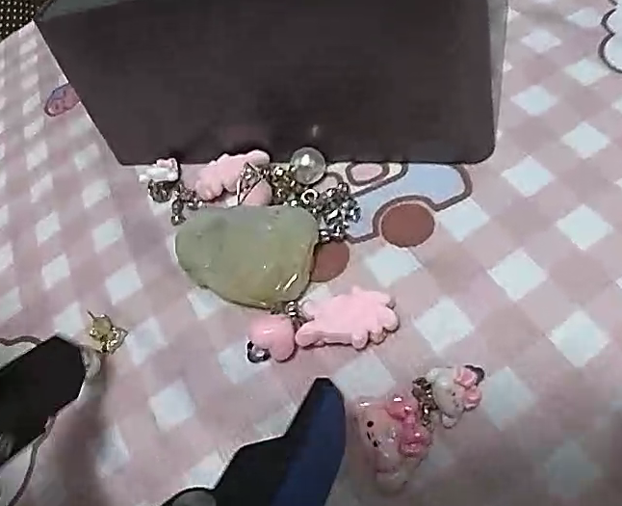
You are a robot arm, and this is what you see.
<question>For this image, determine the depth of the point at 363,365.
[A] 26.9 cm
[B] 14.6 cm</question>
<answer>[B] 14.6 cm</answer>
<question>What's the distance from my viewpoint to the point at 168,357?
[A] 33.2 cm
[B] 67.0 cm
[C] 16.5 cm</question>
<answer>[C] 16.5 cm</answer>
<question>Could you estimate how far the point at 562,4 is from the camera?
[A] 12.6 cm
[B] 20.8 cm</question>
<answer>[B] 20.8 cm</answer>
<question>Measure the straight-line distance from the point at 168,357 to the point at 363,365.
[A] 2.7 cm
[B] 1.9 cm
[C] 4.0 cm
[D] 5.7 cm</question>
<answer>[D] 5.7 cm</answer>
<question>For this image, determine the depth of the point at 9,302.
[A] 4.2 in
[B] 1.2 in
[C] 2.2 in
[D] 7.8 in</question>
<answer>[D] 7.8 in</answer>
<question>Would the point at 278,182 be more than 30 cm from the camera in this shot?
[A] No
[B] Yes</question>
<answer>[A] No</answer>
